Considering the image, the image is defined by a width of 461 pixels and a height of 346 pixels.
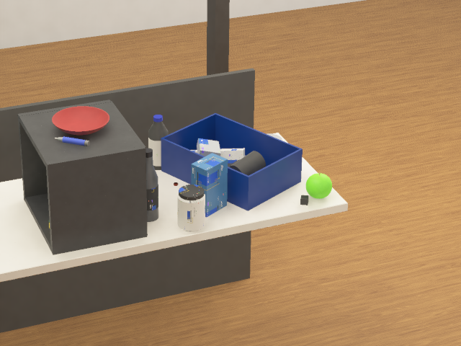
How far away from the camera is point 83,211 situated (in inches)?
148.59

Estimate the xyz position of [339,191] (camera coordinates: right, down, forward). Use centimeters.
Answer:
(47.8, 8.0, 569.2)

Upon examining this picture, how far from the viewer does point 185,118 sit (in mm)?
4628

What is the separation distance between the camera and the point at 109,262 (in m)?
4.78

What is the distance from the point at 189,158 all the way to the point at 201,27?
3276mm

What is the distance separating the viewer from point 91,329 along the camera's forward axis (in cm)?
476.1

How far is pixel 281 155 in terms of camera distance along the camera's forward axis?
4.22 m

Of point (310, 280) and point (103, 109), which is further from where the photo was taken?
point (310, 280)

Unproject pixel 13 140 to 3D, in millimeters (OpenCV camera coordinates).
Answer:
(-735, -108, 4401)

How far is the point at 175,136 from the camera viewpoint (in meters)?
4.25

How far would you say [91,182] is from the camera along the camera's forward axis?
3.74 metres

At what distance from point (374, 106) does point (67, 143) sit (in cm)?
294.4

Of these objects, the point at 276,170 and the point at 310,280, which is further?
the point at 310,280

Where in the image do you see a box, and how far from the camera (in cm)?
(212,181), 396.5 cm

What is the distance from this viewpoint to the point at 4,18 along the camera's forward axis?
6957 millimetres

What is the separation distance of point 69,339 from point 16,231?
0.90 meters

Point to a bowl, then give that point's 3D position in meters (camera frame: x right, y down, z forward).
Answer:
(81, 120), at (-0.449, -0.159, 3.903)

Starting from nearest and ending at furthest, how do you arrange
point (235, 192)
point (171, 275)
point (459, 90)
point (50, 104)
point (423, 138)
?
point (235, 192) → point (50, 104) → point (171, 275) → point (423, 138) → point (459, 90)

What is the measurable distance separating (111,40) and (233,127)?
294.8cm
